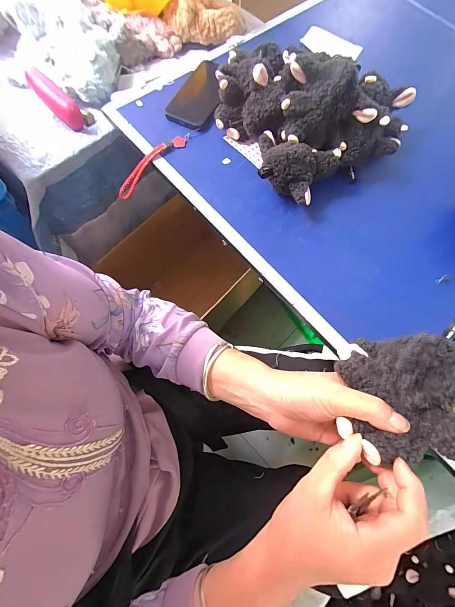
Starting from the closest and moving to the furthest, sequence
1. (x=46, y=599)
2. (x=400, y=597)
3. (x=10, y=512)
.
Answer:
(x=10, y=512) → (x=46, y=599) → (x=400, y=597)

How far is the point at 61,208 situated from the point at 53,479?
0.525 metres

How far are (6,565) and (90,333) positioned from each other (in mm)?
187

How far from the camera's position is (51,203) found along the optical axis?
1.844 feet

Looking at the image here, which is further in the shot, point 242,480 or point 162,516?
point 242,480

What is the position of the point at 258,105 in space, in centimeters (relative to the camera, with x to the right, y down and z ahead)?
(4.8, -30.2, 44.6)

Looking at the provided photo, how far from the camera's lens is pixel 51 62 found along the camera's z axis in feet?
1.749

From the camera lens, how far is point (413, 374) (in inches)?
9.26

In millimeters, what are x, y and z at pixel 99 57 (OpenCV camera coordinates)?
(-229, -440, 520)

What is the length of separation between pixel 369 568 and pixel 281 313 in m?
0.801

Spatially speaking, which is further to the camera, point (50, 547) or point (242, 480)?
point (242, 480)

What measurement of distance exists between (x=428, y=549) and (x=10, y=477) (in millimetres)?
907

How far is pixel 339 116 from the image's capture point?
433 millimetres

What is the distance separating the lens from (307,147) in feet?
1.428

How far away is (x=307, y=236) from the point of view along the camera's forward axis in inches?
18.00

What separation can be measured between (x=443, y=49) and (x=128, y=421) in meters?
0.996

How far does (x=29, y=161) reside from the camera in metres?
0.512

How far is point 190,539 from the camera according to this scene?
0.405 metres

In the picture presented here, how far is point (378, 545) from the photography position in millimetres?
195

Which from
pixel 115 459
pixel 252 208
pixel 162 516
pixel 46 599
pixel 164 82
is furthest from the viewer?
pixel 164 82

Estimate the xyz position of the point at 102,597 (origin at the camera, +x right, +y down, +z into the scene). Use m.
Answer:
(-0.144, 0.338, 0.336)

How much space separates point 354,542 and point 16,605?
23.8cm

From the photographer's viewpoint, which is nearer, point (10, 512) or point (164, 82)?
point (10, 512)
